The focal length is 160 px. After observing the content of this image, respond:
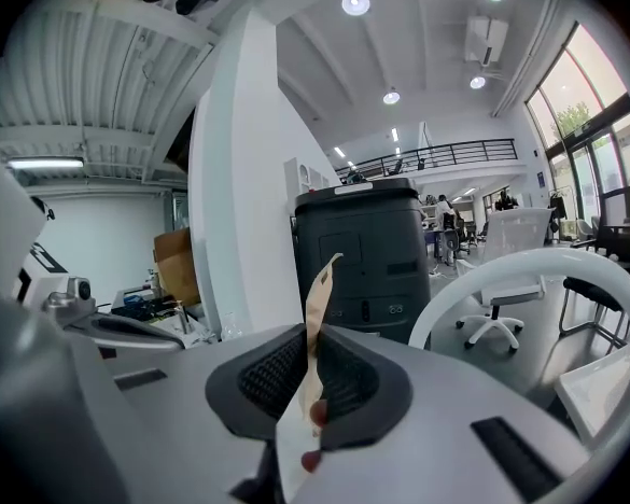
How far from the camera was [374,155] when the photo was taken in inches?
207.72

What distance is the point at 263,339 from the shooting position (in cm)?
8.4

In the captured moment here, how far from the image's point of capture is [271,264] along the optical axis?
512mm

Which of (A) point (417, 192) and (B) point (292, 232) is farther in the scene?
(B) point (292, 232)

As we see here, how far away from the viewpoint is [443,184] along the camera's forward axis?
424.5 centimetres

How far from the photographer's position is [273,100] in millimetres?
536

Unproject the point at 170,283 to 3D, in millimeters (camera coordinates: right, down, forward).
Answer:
(-1209, 273, 1097)

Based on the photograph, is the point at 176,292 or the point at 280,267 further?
the point at 176,292

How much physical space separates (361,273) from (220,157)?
0.611 meters

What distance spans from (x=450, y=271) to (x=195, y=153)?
404.5 centimetres

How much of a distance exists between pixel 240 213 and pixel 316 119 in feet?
19.953

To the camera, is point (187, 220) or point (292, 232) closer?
point (292, 232)

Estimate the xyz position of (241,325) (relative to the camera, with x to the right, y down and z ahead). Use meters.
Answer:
(-0.223, 0.226, 0.450)

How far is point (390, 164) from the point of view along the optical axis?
16.329ft

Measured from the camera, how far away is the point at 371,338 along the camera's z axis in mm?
87

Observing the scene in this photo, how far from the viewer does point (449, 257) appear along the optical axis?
3.244m

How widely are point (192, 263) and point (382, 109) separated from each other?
620.8 cm
